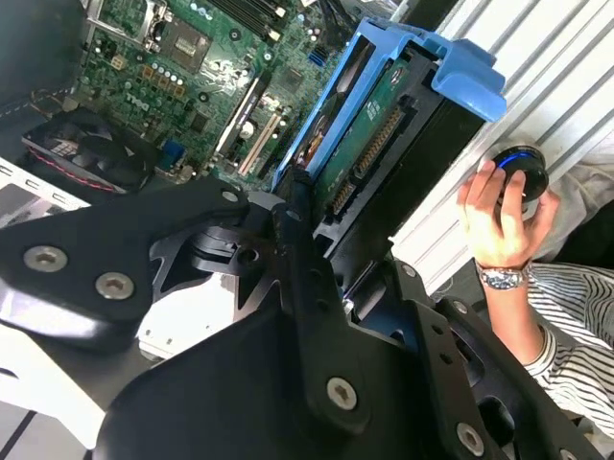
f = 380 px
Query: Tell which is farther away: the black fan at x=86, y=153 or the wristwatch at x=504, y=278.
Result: As for the black fan at x=86, y=153 and the wristwatch at x=504, y=278, the farther away is the wristwatch.
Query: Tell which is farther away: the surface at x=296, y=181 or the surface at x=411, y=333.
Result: As for the surface at x=296, y=181 and the surface at x=411, y=333, the farther away is the surface at x=296, y=181.
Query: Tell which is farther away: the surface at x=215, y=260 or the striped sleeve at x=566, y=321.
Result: As for the surface at x=215, y=260 and the striped sleeve at x=566, y=321, the farther away is the striped sleeve at x=566, y=321.
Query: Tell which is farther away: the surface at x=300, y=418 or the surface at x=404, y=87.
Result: As for the surface at x=300, y=418 and the surface at x=404, y=87, the farther away is the surface at x=404, y=87.
